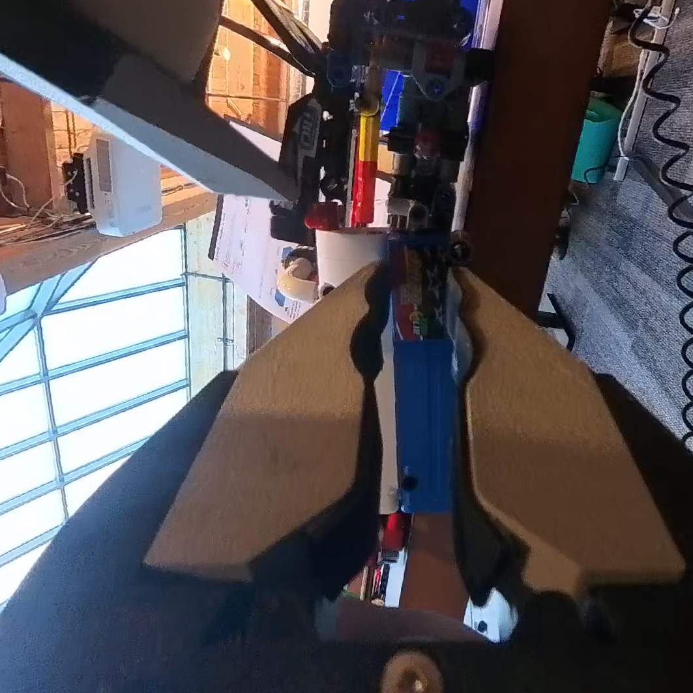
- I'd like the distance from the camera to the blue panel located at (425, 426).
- 16.7 centimetres
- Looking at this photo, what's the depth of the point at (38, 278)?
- 335.5 centimetres
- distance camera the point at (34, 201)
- 373.7 centimetres
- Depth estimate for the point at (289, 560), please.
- 6.9 centimetres
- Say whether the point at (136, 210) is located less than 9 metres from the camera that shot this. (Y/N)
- Y
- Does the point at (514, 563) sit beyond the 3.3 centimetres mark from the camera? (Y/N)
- Y
